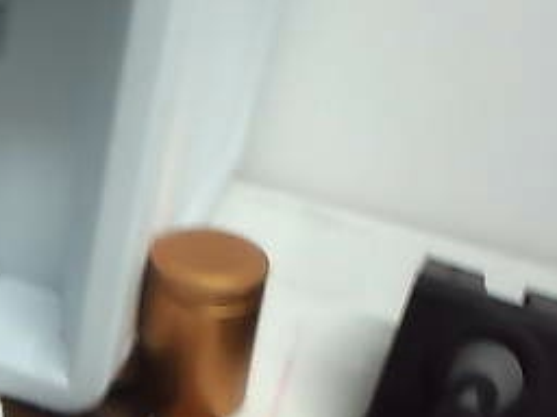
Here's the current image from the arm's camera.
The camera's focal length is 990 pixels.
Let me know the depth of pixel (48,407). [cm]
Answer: Around 36.6 cm.
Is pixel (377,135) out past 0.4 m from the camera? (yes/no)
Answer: Yes
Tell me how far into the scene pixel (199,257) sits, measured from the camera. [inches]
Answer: It's roughly 14.7 in from the lens.
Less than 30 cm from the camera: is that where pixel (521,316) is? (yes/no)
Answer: No
